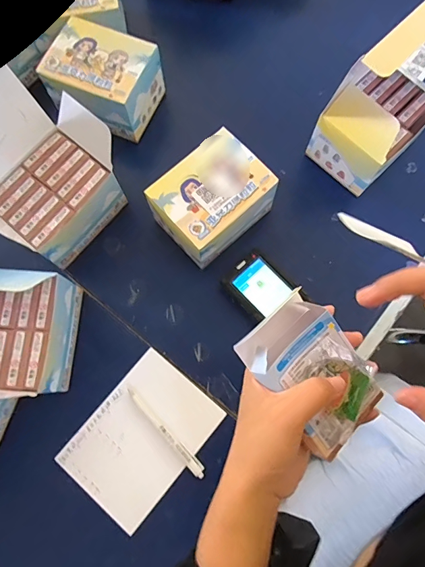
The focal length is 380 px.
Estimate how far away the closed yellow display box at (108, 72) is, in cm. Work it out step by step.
Edges: (51, 44), (160, 102)
True size parallel to the image plane ≈ 18.0 cm
Apparent size = sqrt((160 - 51)^2 + (102 - 44)^2) = 123 px
Distance from the camera = focal length * true size / apparent size = 380 * 18.0 / 123 = 55.6 cm
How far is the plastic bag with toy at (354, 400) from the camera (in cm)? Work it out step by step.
Edges: (331, 324), (327, 460)
True size parallel to the image plane ≈ 9.3 cm
Apparent size = sqrt((331 - 327)^2 + (460 - 324)^2) = 136 px
Distance from the camera = focal length * true size / apparent size = 380 * 9.3 / 136 = 26.0 cm
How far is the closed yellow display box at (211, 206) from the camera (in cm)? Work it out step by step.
Edges: (167, 235), (257, 157)
True size parallel to the image plane ≈ 15.8 cm
Apparent size = sqrt((257 - 167)^2 + (235 - 157)^2) = 119 px
Distance from the camera = focal length * true size / apparent size = 380 * 15.8 / 119 = 50.5 cm
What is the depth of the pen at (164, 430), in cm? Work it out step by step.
Edges: (128, 387), (203, 476)
True size parallel to the image plane ≈ 14.6 cm
Apparent size = sqrt((203 - 128)^2 + (476 - 387)^2) = 116 px
Distance from the camera = focal length * true size / apparent size = 380 * 14.6 / 116 = 47.8 cm
